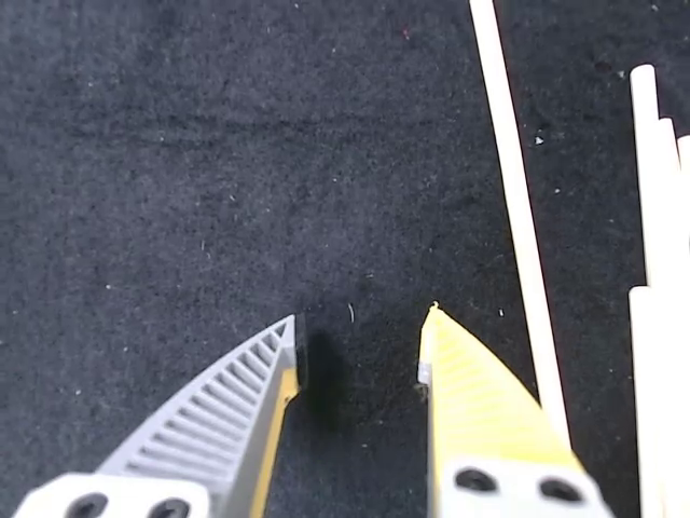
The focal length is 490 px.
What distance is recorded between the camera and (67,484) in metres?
0.074

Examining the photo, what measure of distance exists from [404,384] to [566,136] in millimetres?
86

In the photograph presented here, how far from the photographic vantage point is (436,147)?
0.466ft

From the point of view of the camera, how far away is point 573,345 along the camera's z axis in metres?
0.138

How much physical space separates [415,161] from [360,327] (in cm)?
5.1

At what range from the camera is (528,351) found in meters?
0.138

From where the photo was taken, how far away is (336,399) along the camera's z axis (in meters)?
0.135

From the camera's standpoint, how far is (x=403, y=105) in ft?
0.469

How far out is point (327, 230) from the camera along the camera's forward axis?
0.139m

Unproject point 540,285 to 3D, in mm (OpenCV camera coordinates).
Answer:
(56, 7, 140)

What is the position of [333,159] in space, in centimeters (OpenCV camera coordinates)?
(-0.3, -2.9, 14.1)

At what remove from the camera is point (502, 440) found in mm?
86

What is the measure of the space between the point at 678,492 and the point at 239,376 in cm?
12.6

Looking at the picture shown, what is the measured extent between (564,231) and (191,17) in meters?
0.126

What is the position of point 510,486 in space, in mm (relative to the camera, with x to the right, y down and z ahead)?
(25, 34, 74)

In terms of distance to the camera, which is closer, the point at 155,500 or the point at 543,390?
the point at 155,500

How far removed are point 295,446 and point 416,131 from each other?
0.313 ft

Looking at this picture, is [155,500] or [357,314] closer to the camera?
[155,500]

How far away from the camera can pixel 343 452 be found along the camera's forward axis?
0.134 meters

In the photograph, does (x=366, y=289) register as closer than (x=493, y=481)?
No

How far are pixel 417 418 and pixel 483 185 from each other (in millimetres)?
69
